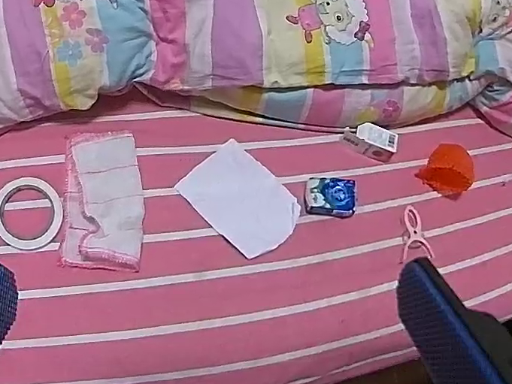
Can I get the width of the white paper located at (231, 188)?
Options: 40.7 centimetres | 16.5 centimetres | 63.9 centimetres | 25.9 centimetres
16.5 centimetres

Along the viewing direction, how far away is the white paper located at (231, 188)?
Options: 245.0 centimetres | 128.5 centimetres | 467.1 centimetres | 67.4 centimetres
67.4 centimetres

